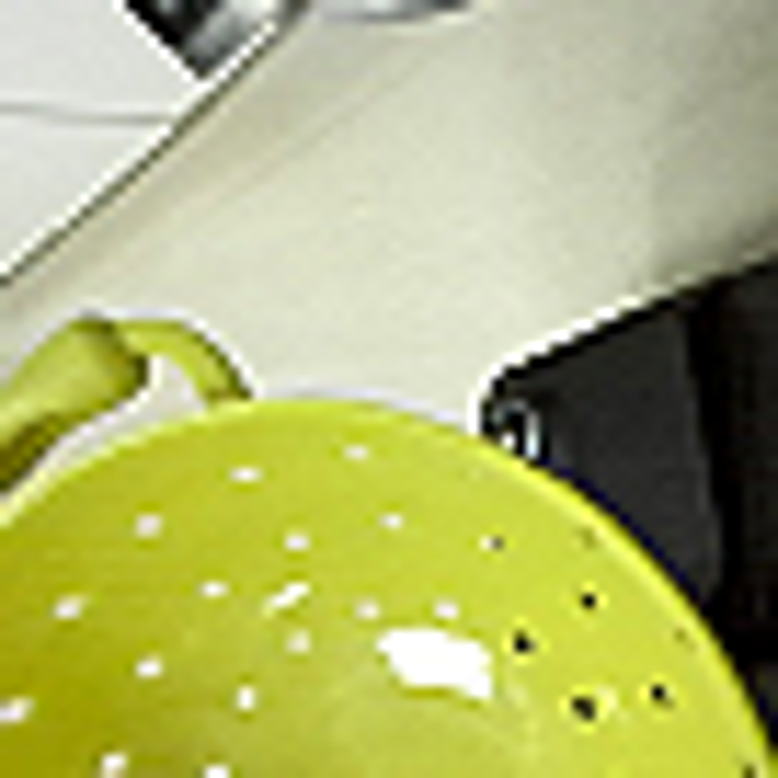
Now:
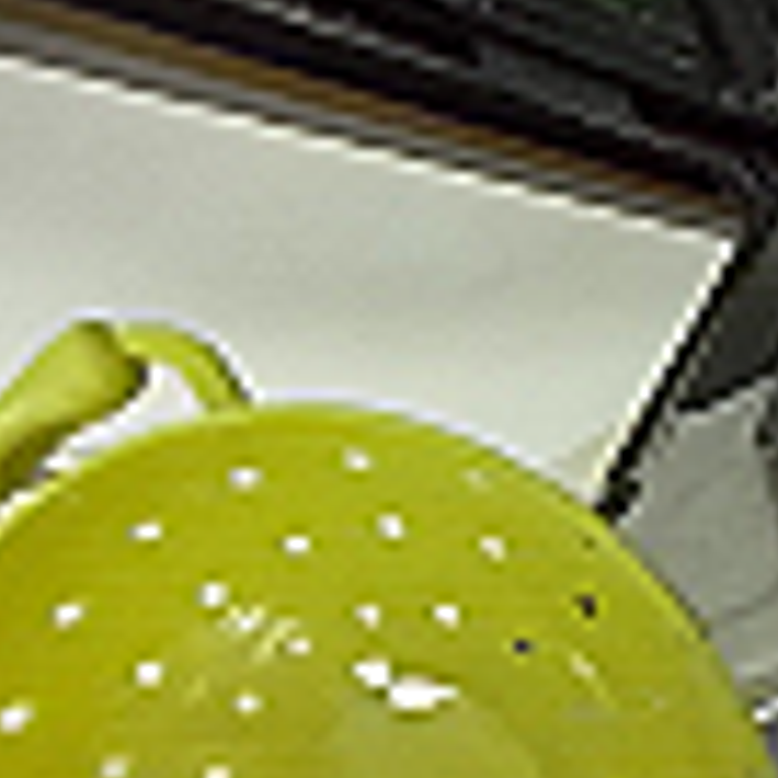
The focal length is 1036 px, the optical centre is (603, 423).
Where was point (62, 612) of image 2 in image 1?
moved
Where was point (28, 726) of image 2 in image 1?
moved
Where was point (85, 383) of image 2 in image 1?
moved
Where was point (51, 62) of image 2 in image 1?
out of view
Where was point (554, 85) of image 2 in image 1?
out of view
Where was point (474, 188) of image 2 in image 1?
out of view
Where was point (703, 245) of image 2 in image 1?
out of view
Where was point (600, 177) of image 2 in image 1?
out of view
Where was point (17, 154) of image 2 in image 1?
out of view
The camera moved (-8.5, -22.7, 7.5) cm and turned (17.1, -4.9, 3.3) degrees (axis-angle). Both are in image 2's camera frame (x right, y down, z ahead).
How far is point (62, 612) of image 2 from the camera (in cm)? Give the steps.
In image 1: it moved, so can't triangulate
Estimated depth ≈ 16.8 cm
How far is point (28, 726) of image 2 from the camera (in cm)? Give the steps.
In image 1: it moved, so can't triangulate
Estimated depth ≈ 16.8 cm
